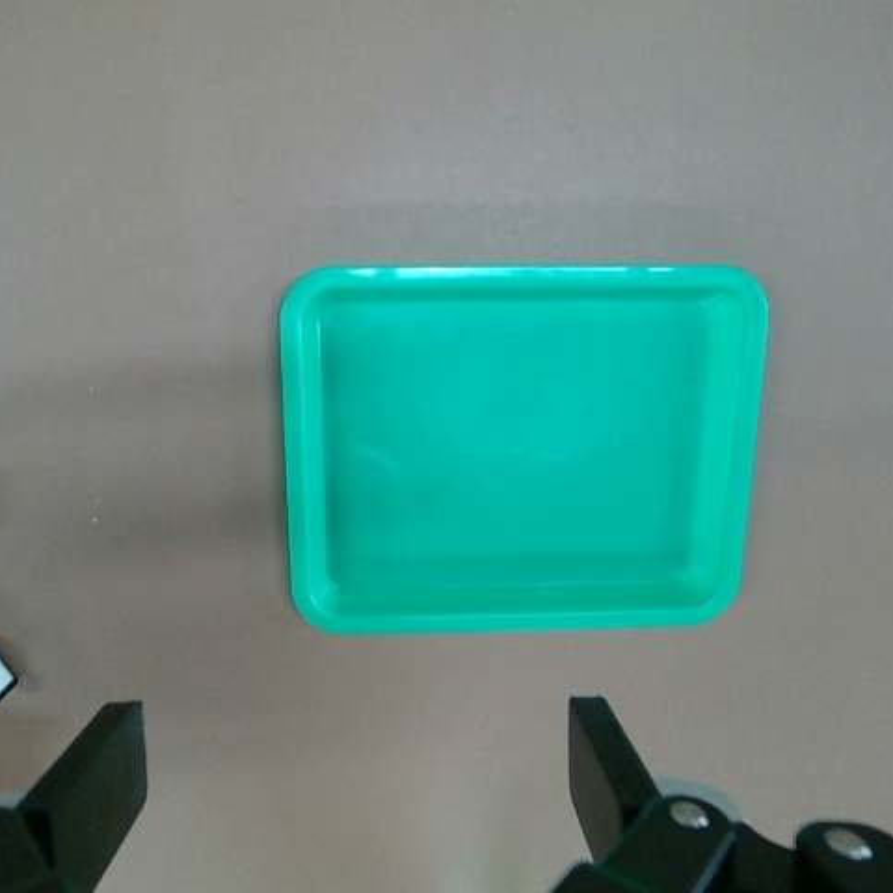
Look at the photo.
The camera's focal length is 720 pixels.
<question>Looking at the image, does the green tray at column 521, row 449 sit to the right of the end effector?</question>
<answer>yes</answer>
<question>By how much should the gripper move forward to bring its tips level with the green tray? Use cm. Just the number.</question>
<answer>37.1</answer>
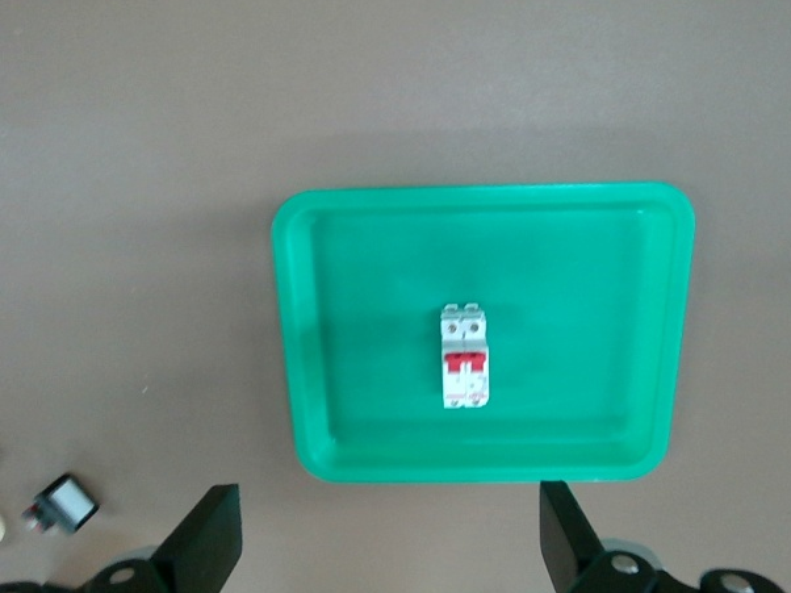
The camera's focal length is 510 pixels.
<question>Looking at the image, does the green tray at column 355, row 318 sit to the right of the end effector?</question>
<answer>no</answer>
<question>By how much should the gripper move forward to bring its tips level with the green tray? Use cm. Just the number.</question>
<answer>29.2</answer>
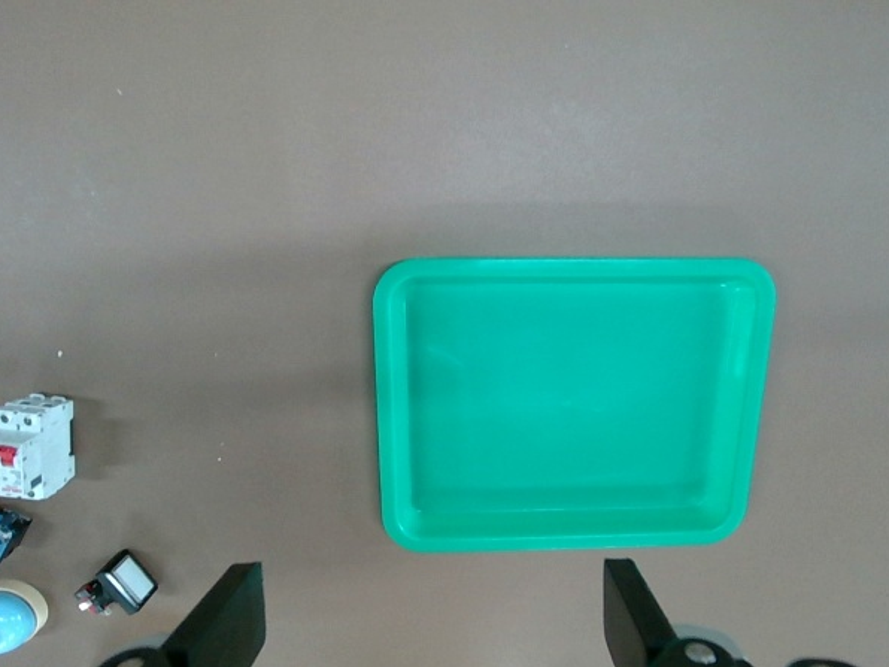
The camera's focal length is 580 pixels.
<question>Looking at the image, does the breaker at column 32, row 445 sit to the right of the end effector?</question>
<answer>no</answer>
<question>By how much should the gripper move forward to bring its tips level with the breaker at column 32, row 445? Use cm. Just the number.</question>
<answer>28.9</answer>
